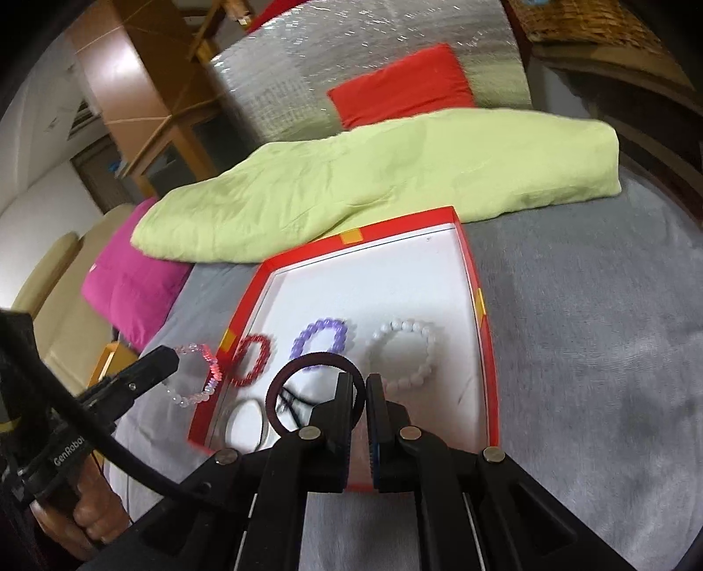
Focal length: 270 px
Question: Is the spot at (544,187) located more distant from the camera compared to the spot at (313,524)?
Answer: yep

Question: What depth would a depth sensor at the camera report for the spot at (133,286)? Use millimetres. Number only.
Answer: 454

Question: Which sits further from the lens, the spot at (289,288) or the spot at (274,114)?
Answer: spot at (274,114)

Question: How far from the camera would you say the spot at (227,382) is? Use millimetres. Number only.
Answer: 268

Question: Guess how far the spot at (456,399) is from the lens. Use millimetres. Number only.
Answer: 169

